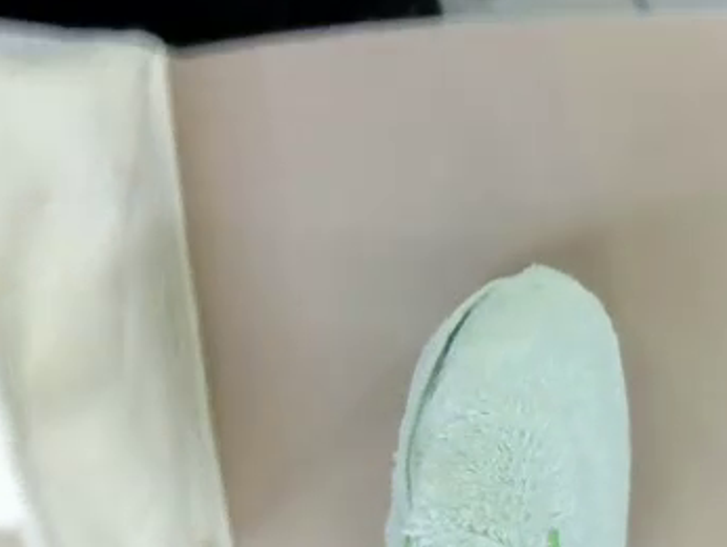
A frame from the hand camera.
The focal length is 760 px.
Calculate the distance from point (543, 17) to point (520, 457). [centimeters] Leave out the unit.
21.5

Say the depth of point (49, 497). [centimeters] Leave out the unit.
25.0

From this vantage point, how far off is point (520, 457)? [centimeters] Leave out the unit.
13.9

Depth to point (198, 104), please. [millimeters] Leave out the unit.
342

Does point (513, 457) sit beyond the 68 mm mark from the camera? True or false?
True.

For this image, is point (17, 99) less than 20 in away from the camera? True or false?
True.

